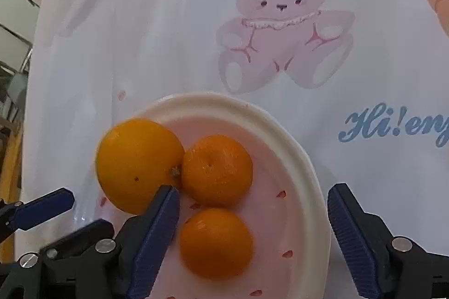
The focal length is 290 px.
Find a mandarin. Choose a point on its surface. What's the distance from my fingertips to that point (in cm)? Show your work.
Where the fingertips would meet: pixel (255, 195), depth ≈ 12.9 cm
Mandarin: pixel (217, 167), depth ≈ 16.1 cm
Ahead = object depth - fingertip depth = 16.1 - 12.9 = 3.2 cm
Right of the fingertips ≈ -2.2 cm
Down from the fingertips ≈ -0.8 cm
Straight-line distance = sqrt(ahead^2 + right^2 + down^2) = sqrt(3.2^2 + (-2.2)^2 + (-0.8)^2) = 4.0 cm
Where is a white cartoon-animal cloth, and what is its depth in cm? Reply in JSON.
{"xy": [389, 94], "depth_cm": 15.3}
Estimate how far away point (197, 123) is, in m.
0.191
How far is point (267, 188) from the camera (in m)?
0.168
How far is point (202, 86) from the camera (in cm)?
21.6
